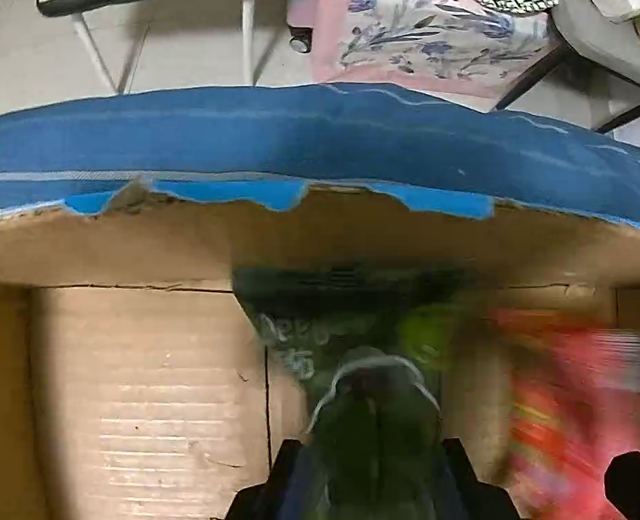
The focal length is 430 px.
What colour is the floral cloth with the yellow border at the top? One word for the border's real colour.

Pink

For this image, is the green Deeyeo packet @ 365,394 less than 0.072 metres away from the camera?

No

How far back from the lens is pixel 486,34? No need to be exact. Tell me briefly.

Pixel 486,34 sits about 0.75 metres away.

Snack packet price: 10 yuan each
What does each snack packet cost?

Each snack packet costs 10 yuan.

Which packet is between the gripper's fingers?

The green one

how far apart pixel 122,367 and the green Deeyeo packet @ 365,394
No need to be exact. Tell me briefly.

Close to 0.11 metres.

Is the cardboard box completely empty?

No, there are packets in it.

